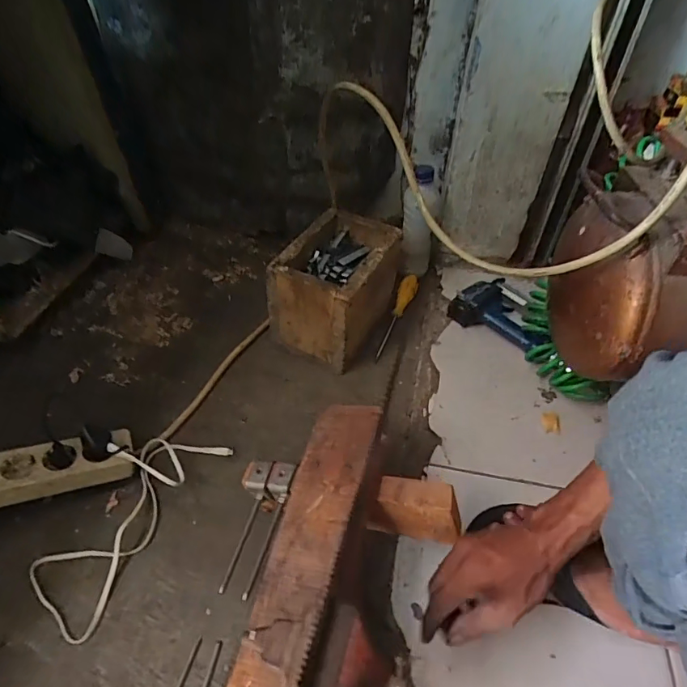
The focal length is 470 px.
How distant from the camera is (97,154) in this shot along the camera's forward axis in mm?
827

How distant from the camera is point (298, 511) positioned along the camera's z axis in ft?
1.572

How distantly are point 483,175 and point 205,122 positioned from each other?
517 millimetres

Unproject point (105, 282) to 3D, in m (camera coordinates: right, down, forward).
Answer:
(-0.451, -0.117, 0.881)

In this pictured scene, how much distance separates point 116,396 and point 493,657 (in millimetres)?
603

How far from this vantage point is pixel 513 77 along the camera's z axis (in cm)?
74.7

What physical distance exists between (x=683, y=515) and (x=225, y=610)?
492mm

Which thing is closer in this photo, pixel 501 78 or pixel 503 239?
pixel 501 78

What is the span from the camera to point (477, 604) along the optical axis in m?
0.430

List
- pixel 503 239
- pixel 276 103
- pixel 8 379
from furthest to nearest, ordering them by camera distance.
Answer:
1. pixel 503 239
2. pixel 276 103
3. pixel 8 379

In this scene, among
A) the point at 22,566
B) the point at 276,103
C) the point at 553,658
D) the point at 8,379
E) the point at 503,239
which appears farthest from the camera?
the point at 503,239

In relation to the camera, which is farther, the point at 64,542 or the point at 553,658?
the point at 64,542

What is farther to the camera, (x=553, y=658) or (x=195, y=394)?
(x=195, y=394)

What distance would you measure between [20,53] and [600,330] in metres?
0.897

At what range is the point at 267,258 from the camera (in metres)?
0.978

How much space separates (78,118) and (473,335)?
0.768m

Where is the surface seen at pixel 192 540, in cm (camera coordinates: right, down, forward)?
(-19.0, 24.6, 58.4)

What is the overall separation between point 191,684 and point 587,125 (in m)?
0.959

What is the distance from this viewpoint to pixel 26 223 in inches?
29.33

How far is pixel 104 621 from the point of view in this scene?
52.2 centimetres

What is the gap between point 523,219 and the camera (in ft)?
2.966

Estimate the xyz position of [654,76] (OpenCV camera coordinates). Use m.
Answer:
(0.515, -0.443, 0.788)

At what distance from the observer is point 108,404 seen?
27.70 inches
